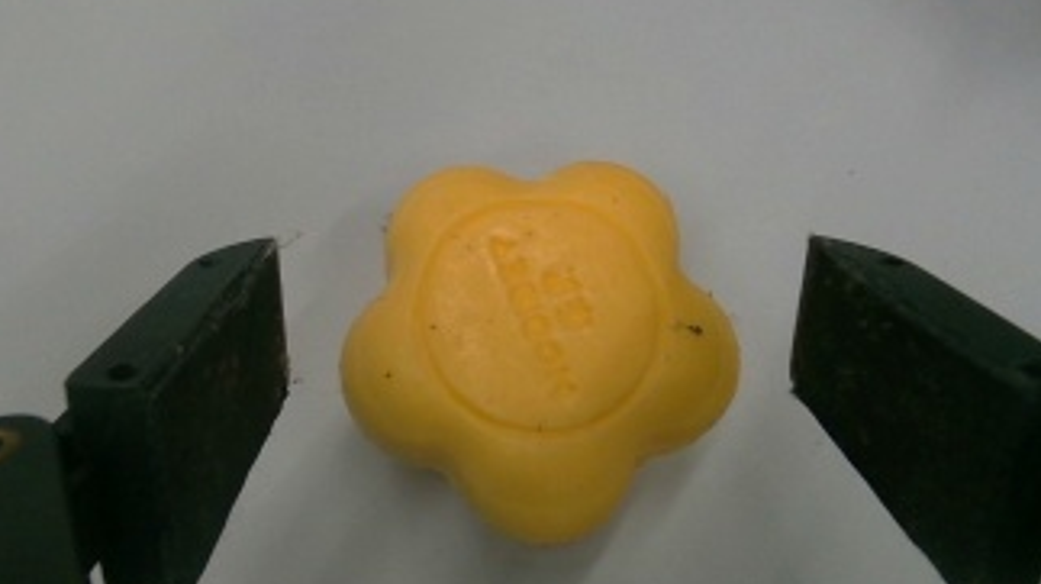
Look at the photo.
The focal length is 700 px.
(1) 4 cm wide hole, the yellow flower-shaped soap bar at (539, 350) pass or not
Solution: no
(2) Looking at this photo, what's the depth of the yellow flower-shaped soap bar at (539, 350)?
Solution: about 4.2 in
